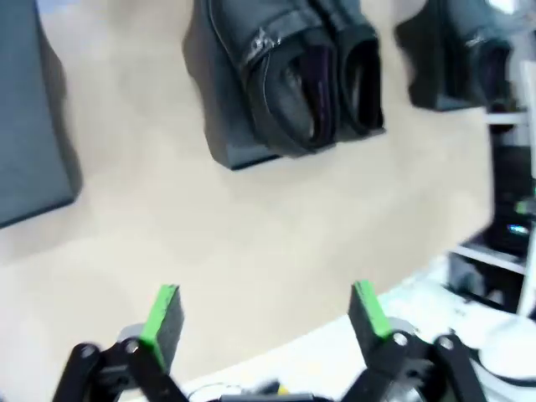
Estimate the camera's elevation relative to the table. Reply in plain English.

The lens's height over the table is 39.7cm.

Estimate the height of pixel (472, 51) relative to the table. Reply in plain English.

Measured up from the table, pixel (472, 51) is at 14.4cm.

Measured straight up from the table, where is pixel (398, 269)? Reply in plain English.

Measured up from the table, pixel (398, 269) is at 0.0cm.

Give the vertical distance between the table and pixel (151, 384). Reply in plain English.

Relative to the table, the height of pixel (151, 384) is 32.2cm.

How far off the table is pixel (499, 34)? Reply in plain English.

Relative to the table, the height of pixel (499, 34) is 18.8cm.

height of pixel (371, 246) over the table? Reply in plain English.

Measured up from the table, pixel (371, 246) is at 0.0cm.

